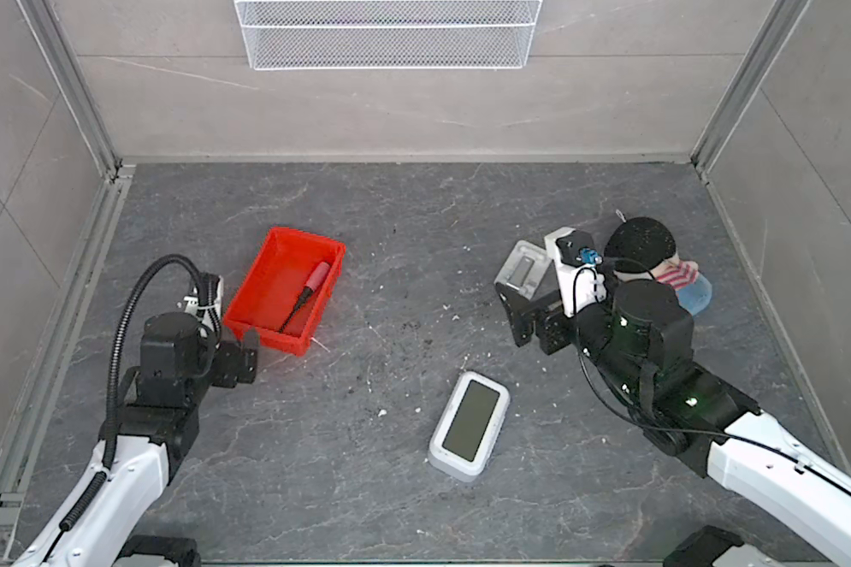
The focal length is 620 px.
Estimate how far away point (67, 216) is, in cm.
114.7
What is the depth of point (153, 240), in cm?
111.7
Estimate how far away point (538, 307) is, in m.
0.685
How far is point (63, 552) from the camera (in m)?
0.464
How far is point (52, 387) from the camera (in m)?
0.952
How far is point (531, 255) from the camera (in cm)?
107.3
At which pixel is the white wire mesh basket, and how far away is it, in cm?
(286, 22), 95.9 cm
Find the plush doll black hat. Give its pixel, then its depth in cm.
(639, 242), 100.0 cm
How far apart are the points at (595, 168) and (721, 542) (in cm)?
71.9
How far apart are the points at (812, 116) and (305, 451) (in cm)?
92.4
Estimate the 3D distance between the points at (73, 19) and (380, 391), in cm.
78.2
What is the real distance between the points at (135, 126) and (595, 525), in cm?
102.0
